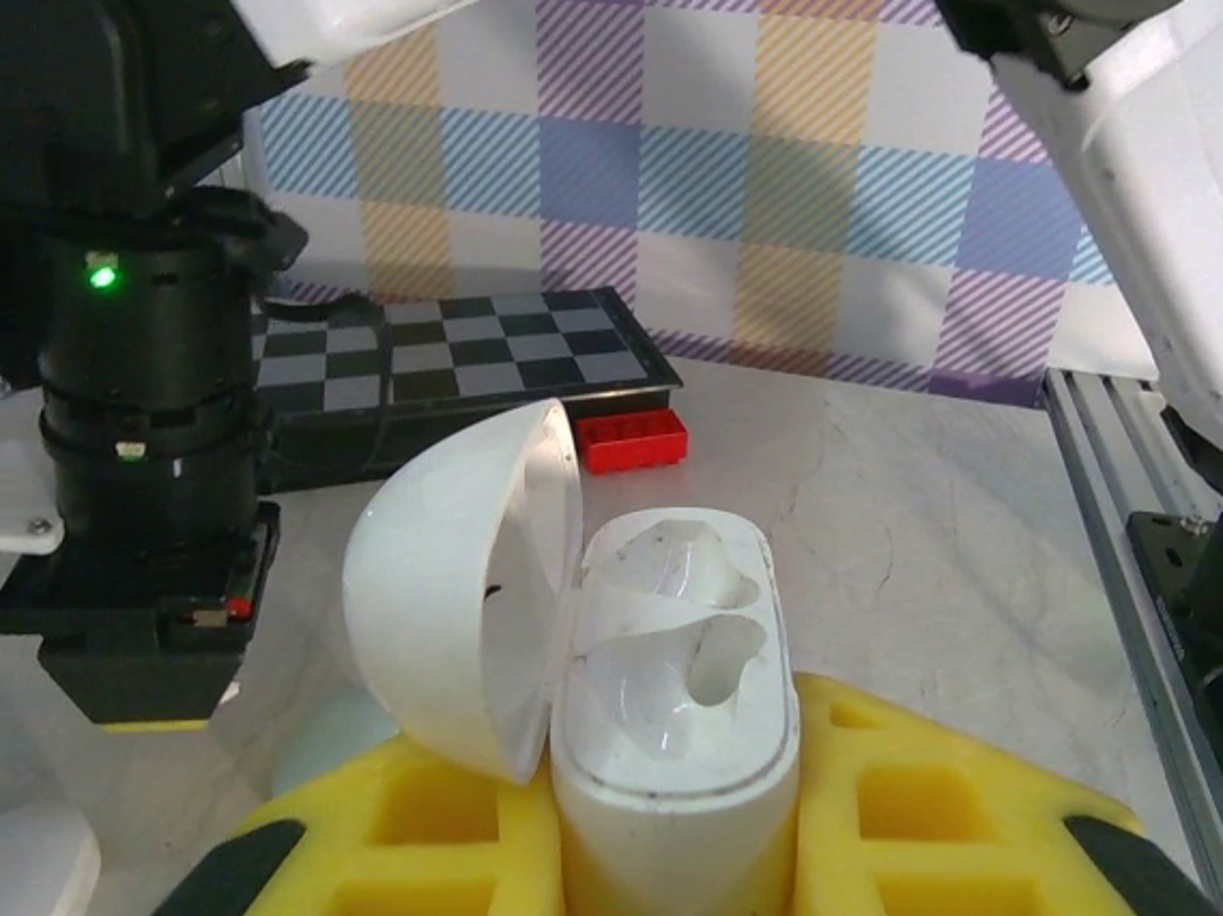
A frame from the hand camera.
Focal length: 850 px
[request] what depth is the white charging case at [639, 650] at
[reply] 75mm.
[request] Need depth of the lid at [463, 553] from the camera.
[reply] 62mm.
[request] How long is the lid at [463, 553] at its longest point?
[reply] 29mm.
